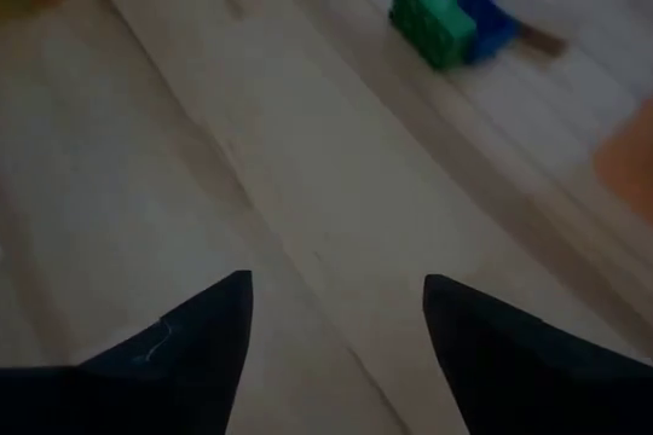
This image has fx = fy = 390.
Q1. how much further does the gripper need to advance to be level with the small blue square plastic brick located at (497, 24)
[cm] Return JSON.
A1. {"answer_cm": 19.0}

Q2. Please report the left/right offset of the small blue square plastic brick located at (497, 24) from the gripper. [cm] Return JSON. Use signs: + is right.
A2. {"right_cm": 11.5}

